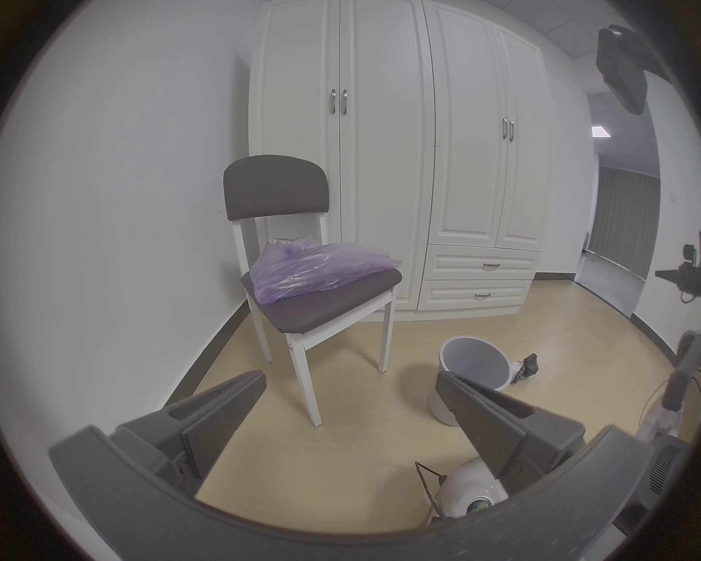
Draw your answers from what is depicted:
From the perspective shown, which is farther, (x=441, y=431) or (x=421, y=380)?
(x=421, y=380)

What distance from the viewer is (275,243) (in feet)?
1.497

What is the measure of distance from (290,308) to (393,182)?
659 millimetres

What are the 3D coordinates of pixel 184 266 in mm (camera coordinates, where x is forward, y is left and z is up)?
(599, 656, 57)

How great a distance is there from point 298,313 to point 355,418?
455mm

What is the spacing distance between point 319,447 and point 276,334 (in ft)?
2.005

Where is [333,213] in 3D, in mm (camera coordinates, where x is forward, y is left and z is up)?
(781, 72, 290)

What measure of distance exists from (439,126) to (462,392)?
0.943 meters

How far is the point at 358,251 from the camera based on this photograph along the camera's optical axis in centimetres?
49.5

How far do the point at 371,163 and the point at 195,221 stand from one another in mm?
781

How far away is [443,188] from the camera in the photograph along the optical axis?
2.383 ft

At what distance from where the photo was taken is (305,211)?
67.2cm

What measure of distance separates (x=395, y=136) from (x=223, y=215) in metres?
0.903

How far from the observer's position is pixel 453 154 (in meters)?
0.658

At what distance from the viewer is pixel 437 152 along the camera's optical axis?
66.0 cm

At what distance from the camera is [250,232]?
912 millimetres

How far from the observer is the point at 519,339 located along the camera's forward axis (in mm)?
807

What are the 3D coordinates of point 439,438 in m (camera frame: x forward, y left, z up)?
(0.451, -0.279, -0.496)

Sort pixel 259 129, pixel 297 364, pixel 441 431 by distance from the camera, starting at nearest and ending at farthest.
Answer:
1. pixel 297 364
2. pixel 441 431
3. pixel 259 129

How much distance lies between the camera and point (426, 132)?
24.59 inches

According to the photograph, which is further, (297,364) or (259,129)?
(259,129)

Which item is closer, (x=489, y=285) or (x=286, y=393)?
(x=286, y=393)

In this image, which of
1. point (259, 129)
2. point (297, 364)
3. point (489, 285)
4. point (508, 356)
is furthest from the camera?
point (489, 285)
